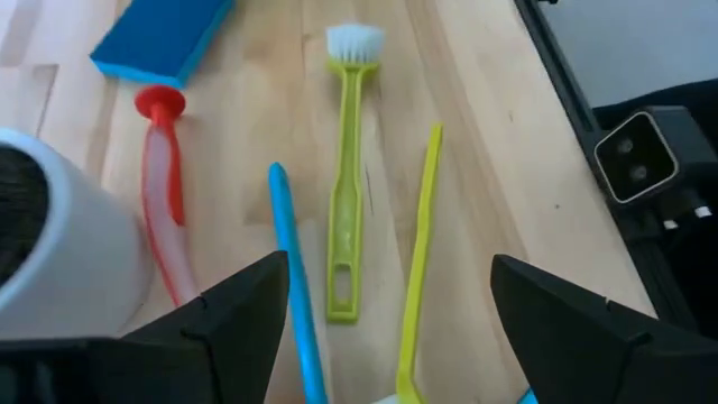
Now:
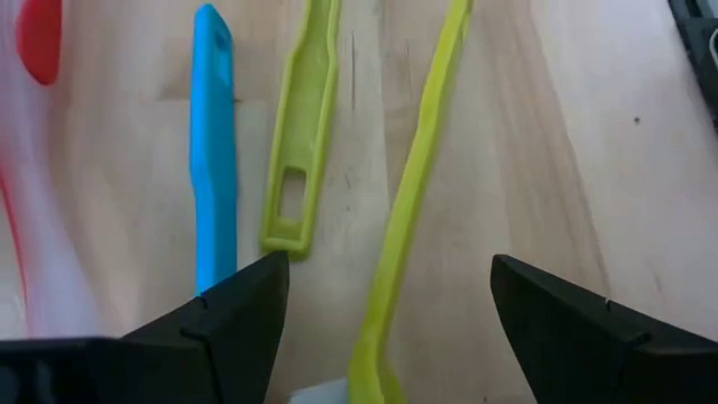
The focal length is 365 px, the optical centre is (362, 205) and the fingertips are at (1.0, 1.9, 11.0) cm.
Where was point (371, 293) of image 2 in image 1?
[401, 339]
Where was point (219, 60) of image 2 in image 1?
[284, 198]
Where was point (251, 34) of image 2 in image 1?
[299, 174]
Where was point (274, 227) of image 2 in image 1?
[334, 304]
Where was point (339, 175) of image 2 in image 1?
[369, 264]
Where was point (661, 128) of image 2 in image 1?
[574, 211]
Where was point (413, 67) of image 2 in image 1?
[408, 185]
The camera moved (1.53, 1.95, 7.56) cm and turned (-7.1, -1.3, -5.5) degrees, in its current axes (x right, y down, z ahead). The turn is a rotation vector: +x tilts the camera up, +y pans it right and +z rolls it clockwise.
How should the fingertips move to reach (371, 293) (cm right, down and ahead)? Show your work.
In image 1: (401, 339)
Lens distortion: small
Without the rotation = (401, 339) rotated by (7.1, 1.3, 5.5) degrees = (397, 293)
Shift in x = 397 − 371 = 26 px
Pixels from centre = 397 − 362 = 35 px
Depth = (focal length × move right − pixels from centre × move ahead) ÷ shift = (365 × 1.53 − 35 × 7.56) ÷ 26 = (558.45 − 264.6) ÷ 26 = 293.85 ÷ 26 = 11.3 cm
Right of the camera = (x − centre x) × depth ÷ focal length = (371 − 362) × 11.3 ÷ 365 = 0.3 cm
Down from the camera = (y − centre y) × depth ÷ focal length = (293 − 205) × 11.3 ÷ 365 = 2.7 cm
Offset = (right, down, depth) − fingertips = (0.3, 2.7, 11.3) − (1.0, 1.9, 11.0) = (-0.7, 0.8, 0.3) cm
Between the fingers? yes
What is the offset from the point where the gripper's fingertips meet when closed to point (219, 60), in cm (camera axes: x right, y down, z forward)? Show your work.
In image 1: (284, 198)
Lens distortion: small
Without the rotation = (284, 198) rotated by (7.1, 1.3, 5.5) degrees = (295, 145)
Shift in y = 145 − 60 = 85 px
Pixels from centre = 145 − 205 = -60 px
Depth = (focal length × move down − pixels from centre × move ahead) ÷ shift = (365 × 1.95 − (-60) × 7.56) ÷ 85 = (711.75 − (-453.6)) ÷ 85 = 1165.35 ÷ 85 = 13.7 cm
Right of the camera = (x − centre x) × depth ÷ focal length = (219 − 362) × 13.7 ÷ 365 = -5.4 cm
Down from the camera = (y − centre y) × depth ÷ focal length = (60 − 205) × 13.7 ÷ 365 = -5.4 cm
Offset = (right, down, depth) − fingertips = (-5.4, -5.4, 13.7) − (1.0, 1.9, 11.0) = (-6.4, -7.3, 2.7) cm
Between the fingers? no
